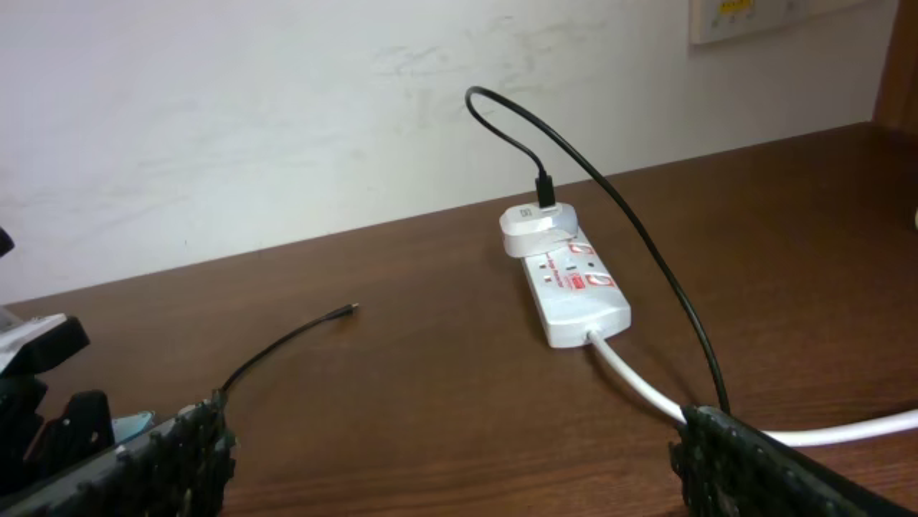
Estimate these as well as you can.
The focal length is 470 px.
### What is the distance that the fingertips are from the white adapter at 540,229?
33.7 cm.

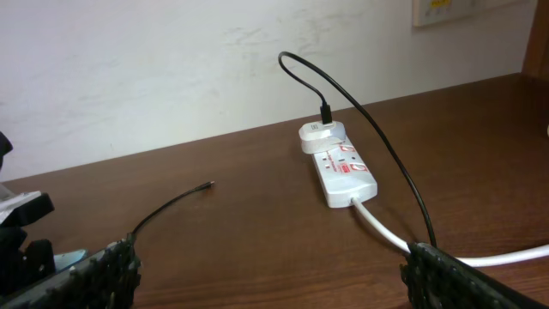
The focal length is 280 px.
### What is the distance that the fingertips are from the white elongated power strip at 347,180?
27.6 cm.

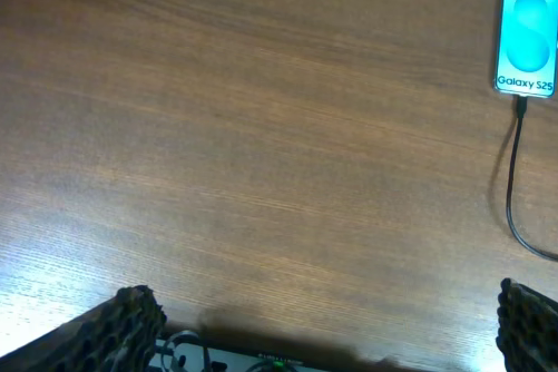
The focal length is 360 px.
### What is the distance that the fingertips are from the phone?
42.9 cm.

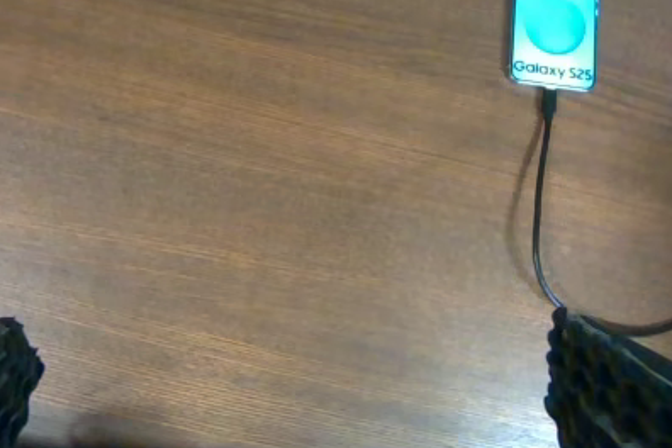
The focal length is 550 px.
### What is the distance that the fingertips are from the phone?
43.5 cm.

